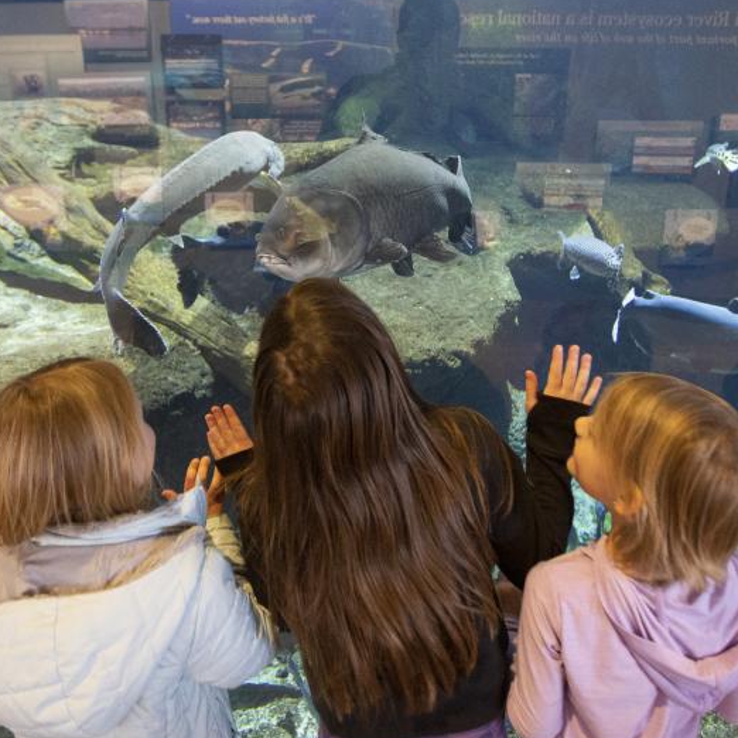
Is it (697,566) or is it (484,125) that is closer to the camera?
(697,566)

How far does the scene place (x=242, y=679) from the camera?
4.75ft

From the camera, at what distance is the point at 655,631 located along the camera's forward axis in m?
1.24

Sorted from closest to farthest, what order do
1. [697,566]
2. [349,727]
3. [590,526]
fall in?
[697,566], [349,727], [590,526]

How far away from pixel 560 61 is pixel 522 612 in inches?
81.2

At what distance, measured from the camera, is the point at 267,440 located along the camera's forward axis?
132 centimetres

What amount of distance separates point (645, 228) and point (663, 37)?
2.33 ft

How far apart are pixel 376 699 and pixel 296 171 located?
183 cm

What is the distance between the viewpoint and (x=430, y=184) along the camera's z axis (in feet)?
8.39

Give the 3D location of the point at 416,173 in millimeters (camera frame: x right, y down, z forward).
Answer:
(178, -738, 2531)

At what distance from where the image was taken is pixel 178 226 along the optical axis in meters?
2.61

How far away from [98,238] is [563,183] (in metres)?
1.87

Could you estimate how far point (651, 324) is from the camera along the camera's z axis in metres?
2.91

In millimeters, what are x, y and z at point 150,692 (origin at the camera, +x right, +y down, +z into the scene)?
(-447, 660, 1385)

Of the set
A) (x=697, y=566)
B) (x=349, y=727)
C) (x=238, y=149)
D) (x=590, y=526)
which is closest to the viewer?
(x=697, y=566)

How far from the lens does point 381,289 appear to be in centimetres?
276

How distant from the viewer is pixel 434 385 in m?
2.97

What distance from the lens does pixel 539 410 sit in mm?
1672

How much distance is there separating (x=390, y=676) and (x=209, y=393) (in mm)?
1757

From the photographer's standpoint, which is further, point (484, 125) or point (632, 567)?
point (484, 125)

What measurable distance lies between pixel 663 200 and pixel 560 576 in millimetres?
1957

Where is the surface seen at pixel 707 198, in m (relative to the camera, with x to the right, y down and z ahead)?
(1.37, -0.69, 2.72)
